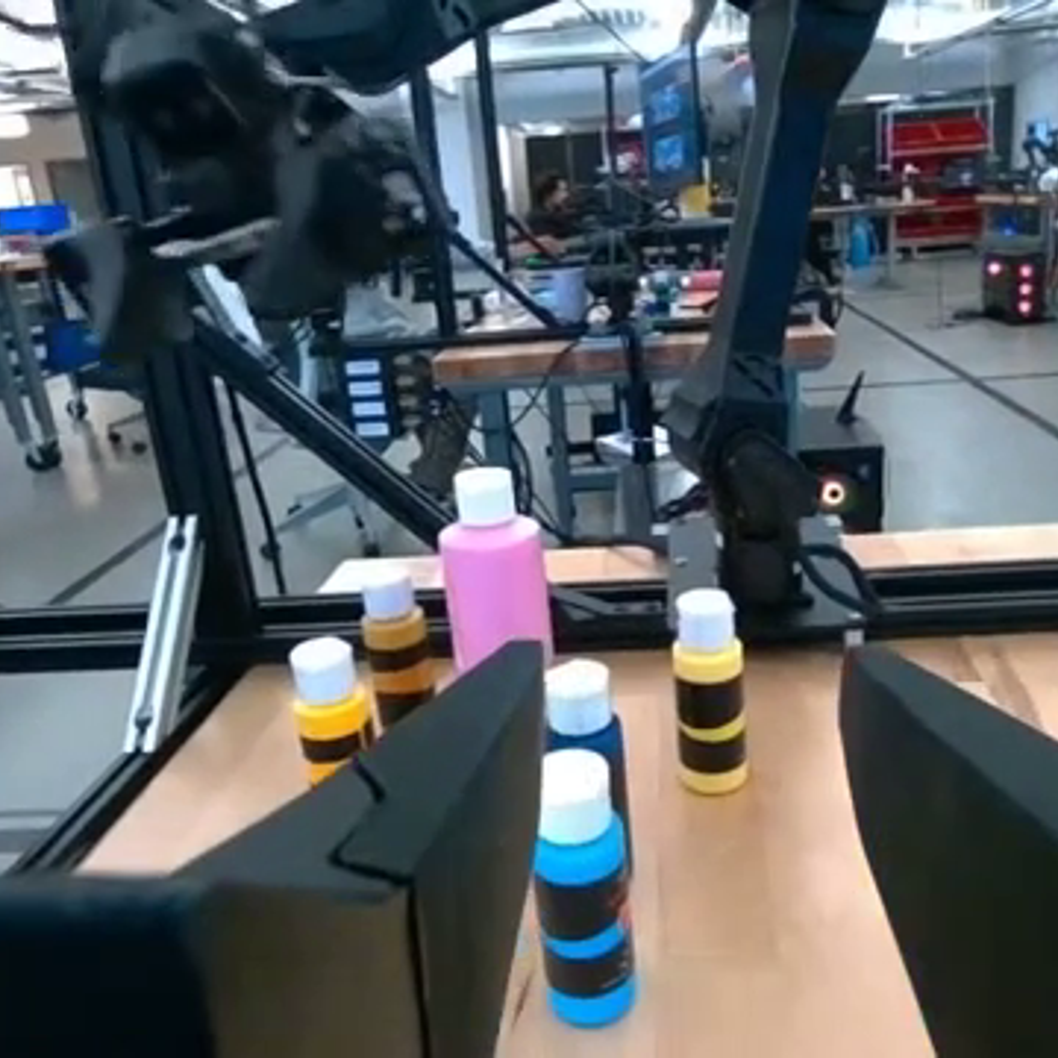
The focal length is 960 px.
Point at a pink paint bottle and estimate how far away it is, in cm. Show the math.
Pixel: (495, 598)
Opposite edges: (445, 572), (541, 558)
Apparent size = √((541 - 445)² + (572 - 558)²) = 97 px
True size ≈ 4.6 cm
Distance from the camera = focal length · true size / apparent size = 960 · 4.6 / 97 = 45.5 cm
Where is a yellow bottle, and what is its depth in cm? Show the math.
Pixel: (333, 700)
Opposite edges: (294, 716), (365, 699)
Apparent size = √((365 - 294)² + (716 - 699)²) = 73 px
True size ≈ 3.2 cm
Distance from the camera = focal length · true size / apparent size = 960 · 3.2 / 73 = 42.1 cm
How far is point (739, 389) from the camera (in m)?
0.572
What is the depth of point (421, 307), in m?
2.069
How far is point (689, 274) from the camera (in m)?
2.238
